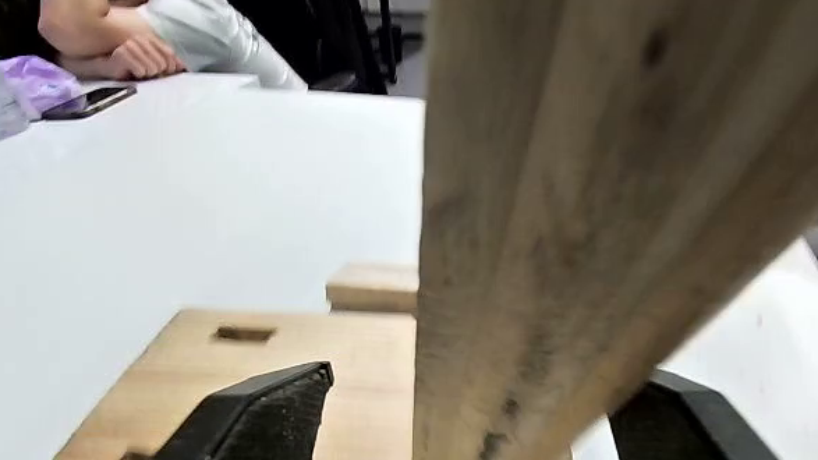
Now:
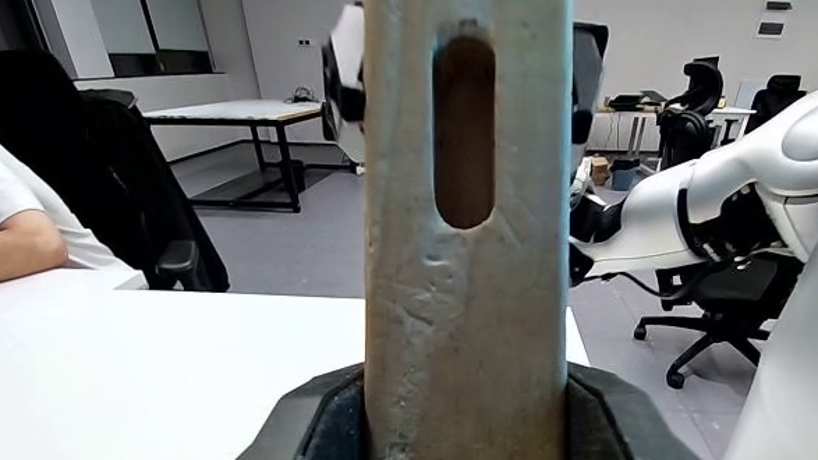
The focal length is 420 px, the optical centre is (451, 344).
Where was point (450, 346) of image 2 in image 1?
moved
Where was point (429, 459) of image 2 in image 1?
moved
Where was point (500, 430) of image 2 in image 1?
moved
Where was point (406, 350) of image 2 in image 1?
moved
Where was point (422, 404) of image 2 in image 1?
moved
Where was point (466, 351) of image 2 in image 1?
moved
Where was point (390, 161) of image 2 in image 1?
moved
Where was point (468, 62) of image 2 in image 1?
moved
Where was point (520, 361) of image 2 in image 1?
moved
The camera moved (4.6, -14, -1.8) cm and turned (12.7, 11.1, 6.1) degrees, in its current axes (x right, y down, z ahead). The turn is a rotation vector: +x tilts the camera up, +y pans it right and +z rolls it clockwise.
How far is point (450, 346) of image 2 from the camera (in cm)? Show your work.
Match in image 1: it moved, so can't triangulate
Depth by eye: about 8.1 cm
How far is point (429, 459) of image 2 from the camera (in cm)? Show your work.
Match in image 1: it moved, so can't triangulate
Depth by eye: about 8.1 cm
